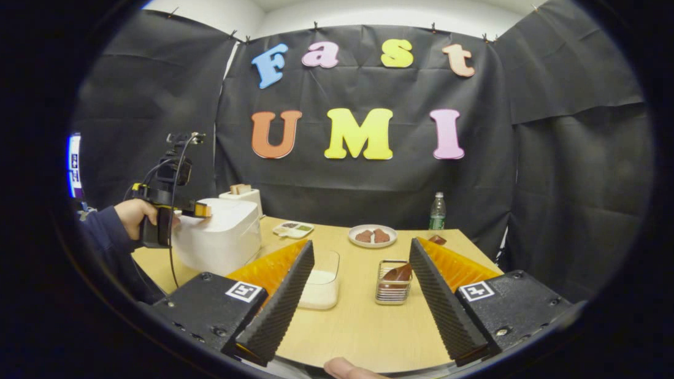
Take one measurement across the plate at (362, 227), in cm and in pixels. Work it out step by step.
Actual span ≈ 19.5 cm
Edges: (348, 236), (397, 236)
Apparent span = 397 − 348 = 49 px
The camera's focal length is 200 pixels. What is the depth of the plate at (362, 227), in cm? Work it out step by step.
Depth = focal length × actual span / apparent span = 200 × 19.5 / 49 = 79.6 cm
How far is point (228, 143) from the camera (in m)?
0.975
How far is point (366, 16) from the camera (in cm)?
97.4
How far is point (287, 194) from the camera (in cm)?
99.6
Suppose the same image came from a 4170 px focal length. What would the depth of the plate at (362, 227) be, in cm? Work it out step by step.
Depth = focal length × actual span / apparent span = 4170 × 19.5 / 49 = 1659.5 cm
